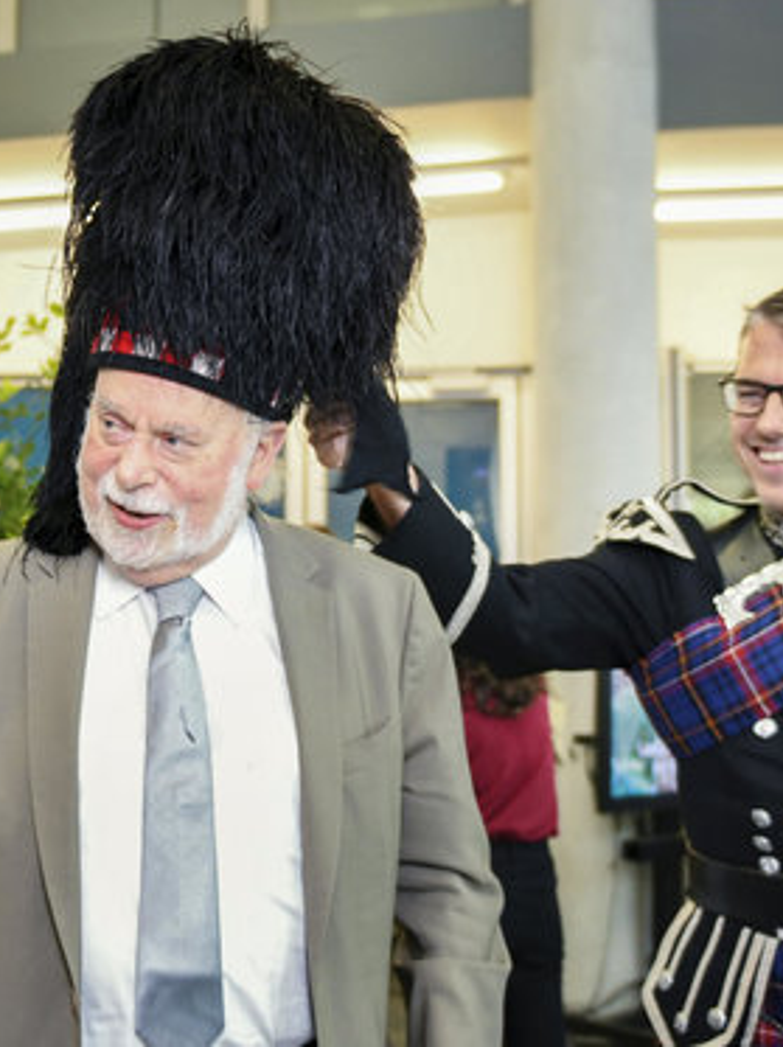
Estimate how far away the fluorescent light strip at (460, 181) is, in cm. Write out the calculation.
Edge pixels: (415, 186), (506, 178)
Physical size: about 36.0 cm
Apparent size = sqrt((506 - 415)^2 + (186 - 178)^2) = 91 px
Focal length: about 1400 px
Distance from the camera = focal length * physical size / apparent size = 1400 * 36.0 / 91 = 553.8 cm
